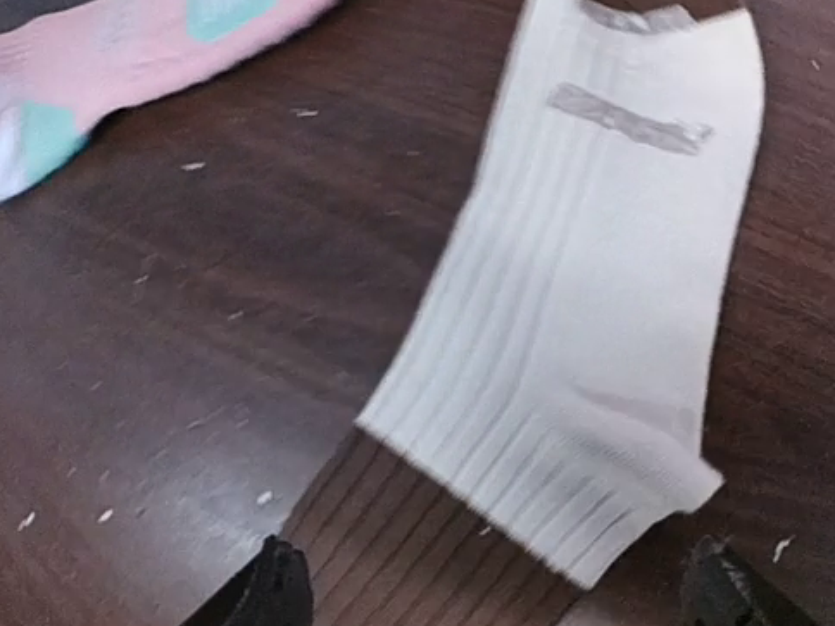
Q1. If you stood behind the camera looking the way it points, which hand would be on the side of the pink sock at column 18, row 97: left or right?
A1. left

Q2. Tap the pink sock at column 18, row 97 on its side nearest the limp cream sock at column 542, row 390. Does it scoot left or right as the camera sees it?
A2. left

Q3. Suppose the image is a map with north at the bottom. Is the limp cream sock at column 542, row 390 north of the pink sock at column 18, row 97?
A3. yes

